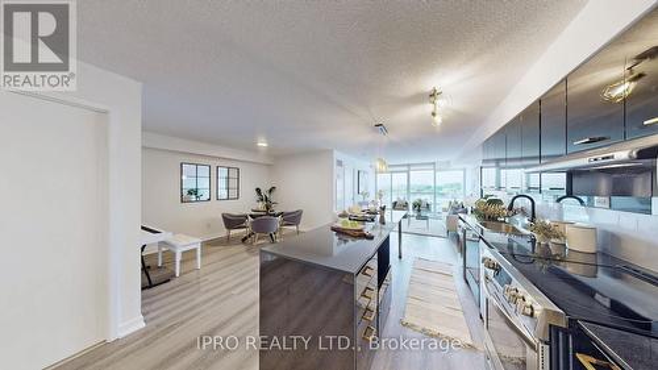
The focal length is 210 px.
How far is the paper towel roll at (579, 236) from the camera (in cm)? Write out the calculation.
Edges: (565, 238), (597, 238)
Actual size ≈ 22.6 cm
Apparent size = 597 − 565 = 32 px
Depth = focal length × actual size ÷ apparent size = 210 × 22.6 ÷ 32 = 148.3 cm
